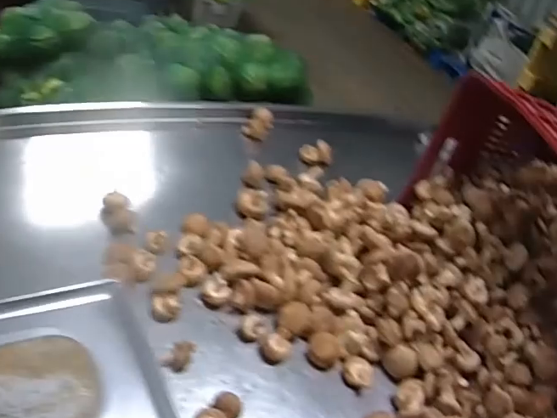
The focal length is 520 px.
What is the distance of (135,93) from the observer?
2042 millimetres

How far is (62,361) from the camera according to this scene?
549mm

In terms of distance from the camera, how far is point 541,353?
0.72m

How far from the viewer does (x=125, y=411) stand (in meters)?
0.51

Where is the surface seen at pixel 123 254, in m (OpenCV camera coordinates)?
(-0.246, 0.071, 0.806)

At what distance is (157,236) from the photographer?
0.87 meters

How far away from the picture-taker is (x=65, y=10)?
226.0 cm

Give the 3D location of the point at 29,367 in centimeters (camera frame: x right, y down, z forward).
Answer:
(-28.5, 18.0, 53.3)

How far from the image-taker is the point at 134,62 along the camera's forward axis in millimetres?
2242

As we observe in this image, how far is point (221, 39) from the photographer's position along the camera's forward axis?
225.8 cm

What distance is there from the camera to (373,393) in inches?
30.08

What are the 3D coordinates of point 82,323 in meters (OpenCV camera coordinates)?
(-0.233, 0.136, 0.583)
